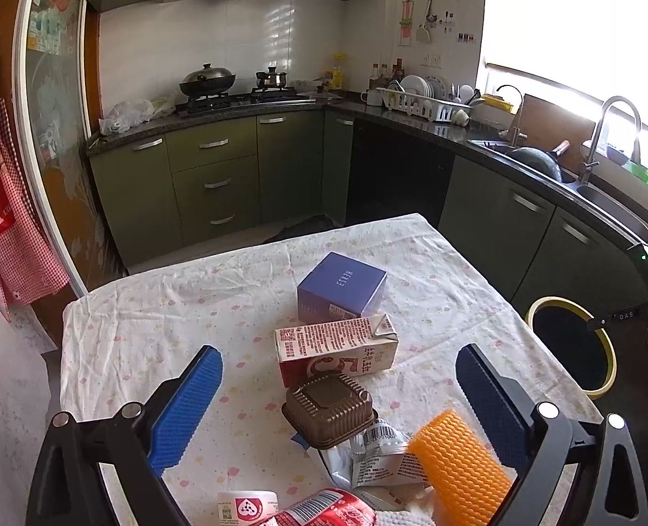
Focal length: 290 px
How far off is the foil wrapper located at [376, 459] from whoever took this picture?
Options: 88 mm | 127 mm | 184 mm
184 mm
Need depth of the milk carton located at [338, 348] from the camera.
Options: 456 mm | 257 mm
257 mm
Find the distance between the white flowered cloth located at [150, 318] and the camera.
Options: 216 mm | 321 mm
321 mm
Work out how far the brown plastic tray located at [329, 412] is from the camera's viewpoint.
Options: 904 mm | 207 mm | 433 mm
207 mm
